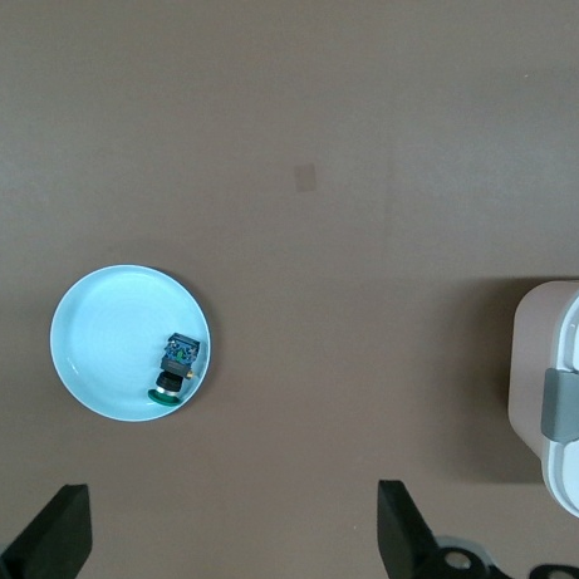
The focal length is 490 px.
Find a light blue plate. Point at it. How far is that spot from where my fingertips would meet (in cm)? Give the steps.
Where the fingertips would meet: pixel (237, 490), depth ≈ 16.4 cm
Light blue plate: pixel (114, 323), depth ≈ 56.8 cm
Ahead = object depth - fingertip depth = 56.8 - 16.4 = 40.4 cm
Right of the fingertips ≈ -16.9 cm
Down from the fingertips ≈ -4.3 cm
Straight-line distance = √(ahead² + right² + down²) = √(40.4² + (-16.9)² + (-4.3)²) = 44.0 cm
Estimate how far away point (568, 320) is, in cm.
41.5
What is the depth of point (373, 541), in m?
0.610
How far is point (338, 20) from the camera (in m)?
0.514
